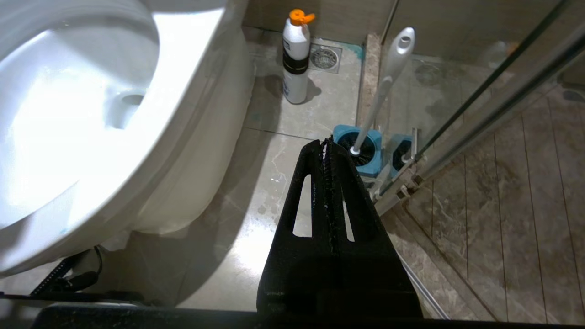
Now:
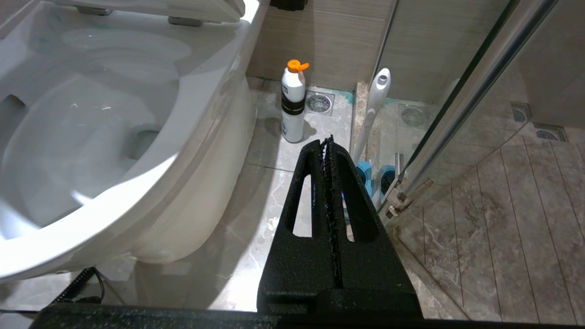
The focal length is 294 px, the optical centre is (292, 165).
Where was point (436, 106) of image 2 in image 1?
[472, 80]
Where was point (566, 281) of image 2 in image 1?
[576, 254]
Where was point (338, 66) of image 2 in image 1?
[347, 15]
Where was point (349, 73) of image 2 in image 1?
[359, 24]
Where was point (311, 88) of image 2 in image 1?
[315, 41]
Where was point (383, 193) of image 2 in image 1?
[395, 169]
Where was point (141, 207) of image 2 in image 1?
[121, 197]
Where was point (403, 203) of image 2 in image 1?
[418, 185]
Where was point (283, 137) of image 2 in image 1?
[285, 98]
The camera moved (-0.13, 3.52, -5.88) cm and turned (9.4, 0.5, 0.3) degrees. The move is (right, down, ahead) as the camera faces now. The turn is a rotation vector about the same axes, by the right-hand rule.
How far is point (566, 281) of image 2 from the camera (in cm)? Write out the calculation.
Match in image 1: (576, 254)
Lens distortion: too large to triangulate
Depth ~ 72.1 cm
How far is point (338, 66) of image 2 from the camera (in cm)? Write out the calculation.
Match in image 1: (347, 15)
Lens distortion: small
Corrected for the turn = (347, 15) rotated by (-9.4, -0.5, -0.3) degrees = (340, 71)
Shift in y = 71 - 66 = 5 px, too small to triangulate
Depth ~ 96.9 cm
